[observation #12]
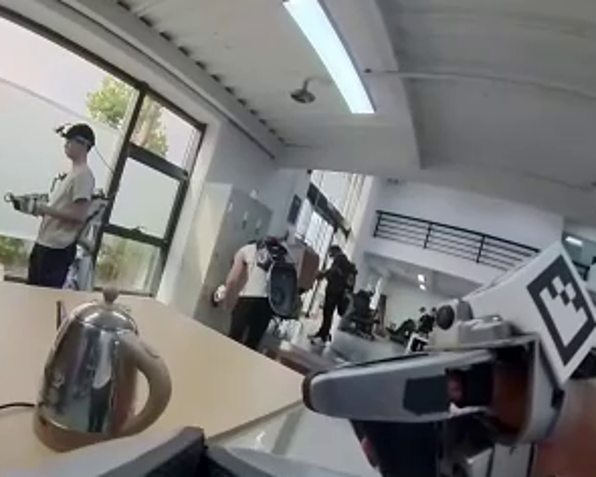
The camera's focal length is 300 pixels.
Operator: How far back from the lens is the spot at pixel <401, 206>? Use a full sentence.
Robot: Seen from the camera, the spot at pixel <401, 206> lies at a depth of 6.67 meters.
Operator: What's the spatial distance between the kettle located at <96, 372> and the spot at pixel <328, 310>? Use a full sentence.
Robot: The real-world distance between the kettle located at <96, 372> and the spot at pixel <328, 310> is approximately 4.35 meters.
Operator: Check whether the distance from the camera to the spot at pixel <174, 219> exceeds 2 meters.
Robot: Yes
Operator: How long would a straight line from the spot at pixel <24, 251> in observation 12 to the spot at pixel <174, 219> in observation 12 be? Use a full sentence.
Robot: The estimated distance from the spot at pixel <174, 219> in observation 12 to the spot at pixel <24, 251> in observation 12 is 1.68 meters.
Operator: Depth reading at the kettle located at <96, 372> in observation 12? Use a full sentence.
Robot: The camera sees the kettle located at <96, 372> in observation 12 at a depth of 0.31 meters.
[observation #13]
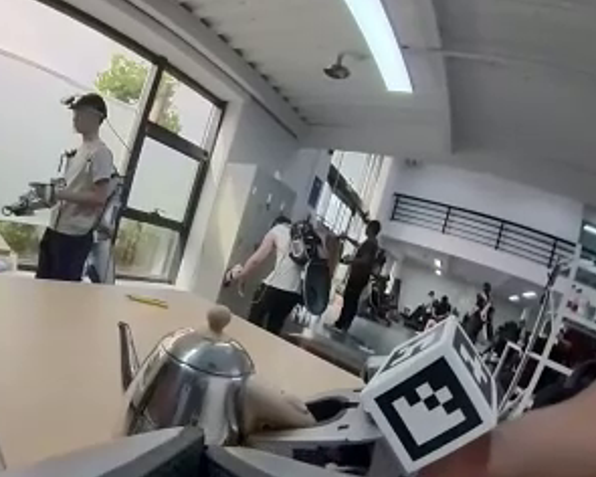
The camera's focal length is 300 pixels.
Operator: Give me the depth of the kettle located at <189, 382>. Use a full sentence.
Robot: The estimated depth of the kettle located at <189, 382> from the camera is 0.22 meters.
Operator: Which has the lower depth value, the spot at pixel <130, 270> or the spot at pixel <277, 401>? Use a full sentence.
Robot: Of the spot at pixel <130, 270> and the spot at pixel <277, 401>, nearest the camera position is the spot at pixel <277, 401>.
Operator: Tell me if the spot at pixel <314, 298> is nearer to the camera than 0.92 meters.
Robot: No
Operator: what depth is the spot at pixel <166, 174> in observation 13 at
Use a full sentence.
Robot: Looking through the camera, the spot at pixel <166, 174> in observation 13 is about 2.91 meters away.
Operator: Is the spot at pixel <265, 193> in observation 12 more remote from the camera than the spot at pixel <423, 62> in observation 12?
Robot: Yes
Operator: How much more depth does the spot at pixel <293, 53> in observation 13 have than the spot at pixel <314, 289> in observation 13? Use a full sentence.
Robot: From the camera, the spot at pixel <293, 53> in observation 13 is more distant than the spot at pixel <314, 289> in observation 13 by 0.49 meters.
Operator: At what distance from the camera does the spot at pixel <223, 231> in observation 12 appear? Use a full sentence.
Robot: The distance between the lens and the spot at pixel <223, 231> in observation 12 is 3.14 meters.
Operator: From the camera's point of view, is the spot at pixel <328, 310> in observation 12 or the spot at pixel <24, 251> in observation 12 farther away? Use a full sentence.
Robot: Between the spot at pixel <24, 251> in observation 12 and the spot at pixel <328, 310> in observation 12, the greater distance from the camera belongs to the spot at pixel <328, 310> in observation 12.
